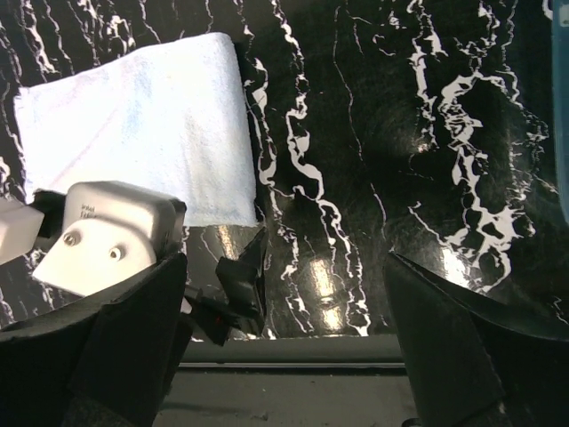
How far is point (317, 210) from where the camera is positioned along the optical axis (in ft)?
1.116

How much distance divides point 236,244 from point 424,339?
29.6 cm

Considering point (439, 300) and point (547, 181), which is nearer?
point (439, 300)

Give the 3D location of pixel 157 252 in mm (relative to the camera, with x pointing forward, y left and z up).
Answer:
(153, 58, -15)

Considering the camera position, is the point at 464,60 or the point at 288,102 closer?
the point at 464,60

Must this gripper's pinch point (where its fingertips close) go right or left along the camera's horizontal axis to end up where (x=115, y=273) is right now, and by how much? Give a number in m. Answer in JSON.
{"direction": "left", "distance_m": 0.068}

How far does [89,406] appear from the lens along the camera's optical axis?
7.7cm

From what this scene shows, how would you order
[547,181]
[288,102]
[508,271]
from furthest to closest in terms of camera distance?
[288,102] → [508,271] → [547,181]

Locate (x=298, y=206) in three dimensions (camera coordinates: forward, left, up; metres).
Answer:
(0.347, -0.010, 0.010)

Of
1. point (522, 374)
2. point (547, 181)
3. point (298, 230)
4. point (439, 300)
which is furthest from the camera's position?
point (298, 230)

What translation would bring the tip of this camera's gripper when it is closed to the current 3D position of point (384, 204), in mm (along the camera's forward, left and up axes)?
(165, -89, 31)

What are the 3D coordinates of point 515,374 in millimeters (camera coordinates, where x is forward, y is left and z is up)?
(64, -42, -29)

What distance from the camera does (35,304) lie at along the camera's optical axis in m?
0.559

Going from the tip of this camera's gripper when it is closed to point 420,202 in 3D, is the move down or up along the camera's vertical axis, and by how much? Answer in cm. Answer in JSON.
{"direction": "up", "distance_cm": 3.2}

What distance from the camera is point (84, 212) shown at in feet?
0.458

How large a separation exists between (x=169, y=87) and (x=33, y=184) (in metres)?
0.283

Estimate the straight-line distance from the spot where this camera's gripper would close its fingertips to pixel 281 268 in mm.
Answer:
223

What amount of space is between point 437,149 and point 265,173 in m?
0.162

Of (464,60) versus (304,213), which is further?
(304,213)

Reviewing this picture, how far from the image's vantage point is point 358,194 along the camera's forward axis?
322mm

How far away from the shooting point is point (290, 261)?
363 mm

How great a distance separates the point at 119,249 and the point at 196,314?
0.088 meters

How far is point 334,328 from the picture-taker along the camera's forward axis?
361mm

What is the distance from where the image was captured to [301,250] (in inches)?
14.00

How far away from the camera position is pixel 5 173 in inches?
20.34

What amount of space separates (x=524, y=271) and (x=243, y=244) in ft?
0.863

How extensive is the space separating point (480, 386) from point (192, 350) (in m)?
0.431
